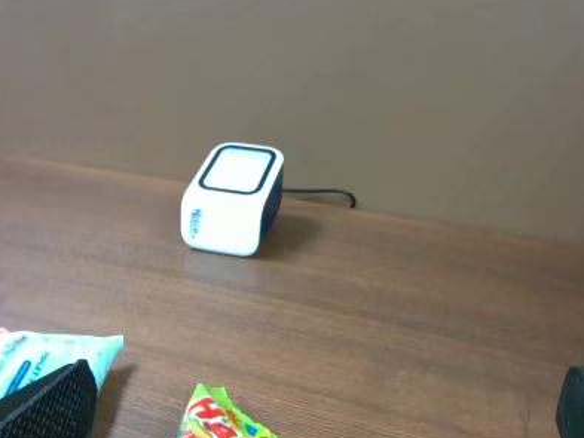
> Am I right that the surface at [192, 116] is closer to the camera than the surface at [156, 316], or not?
nope
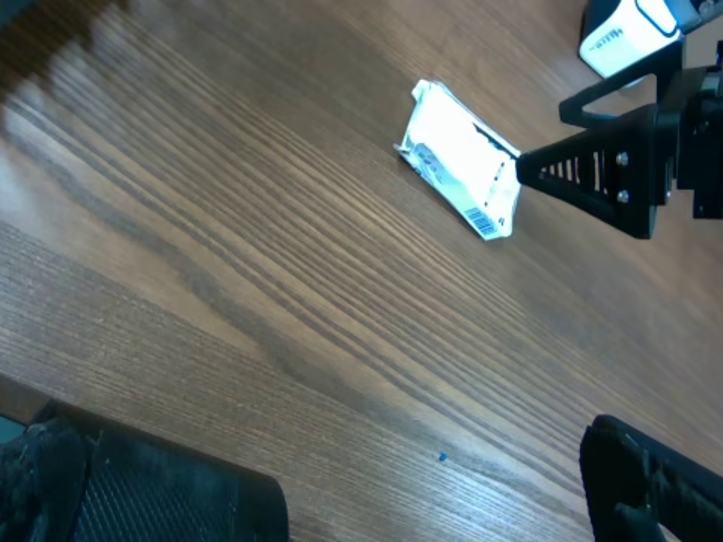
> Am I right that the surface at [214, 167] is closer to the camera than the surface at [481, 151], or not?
yep
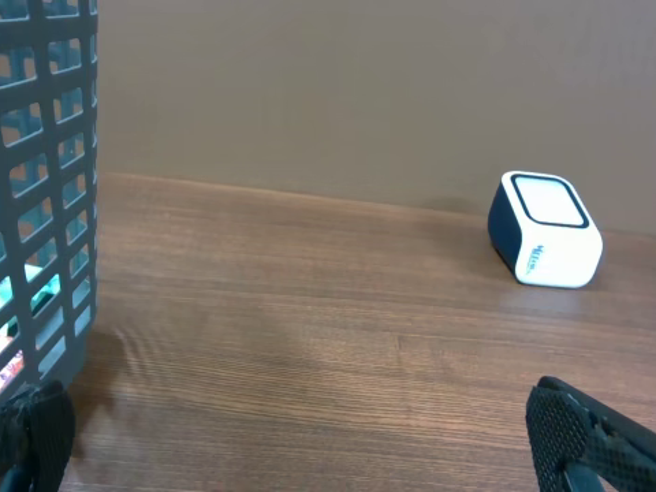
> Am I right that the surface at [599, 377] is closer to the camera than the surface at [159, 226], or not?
yep
